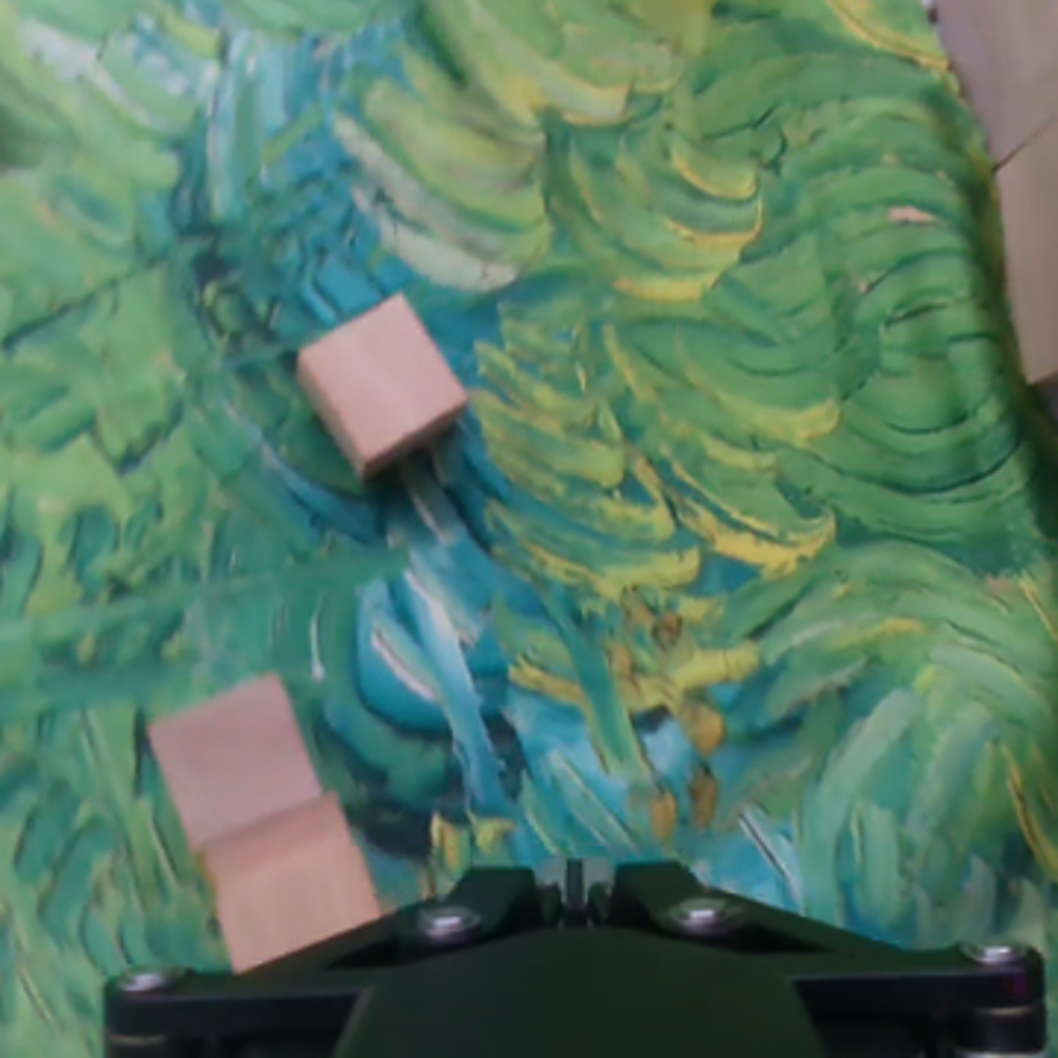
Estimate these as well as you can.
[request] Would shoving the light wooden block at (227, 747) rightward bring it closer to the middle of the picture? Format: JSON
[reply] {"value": "yes"}
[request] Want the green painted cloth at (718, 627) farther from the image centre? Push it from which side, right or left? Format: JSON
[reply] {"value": "left"}
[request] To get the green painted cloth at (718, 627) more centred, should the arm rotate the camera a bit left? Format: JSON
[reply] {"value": "no"}
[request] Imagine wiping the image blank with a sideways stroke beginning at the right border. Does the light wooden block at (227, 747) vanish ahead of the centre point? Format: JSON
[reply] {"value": "no"}
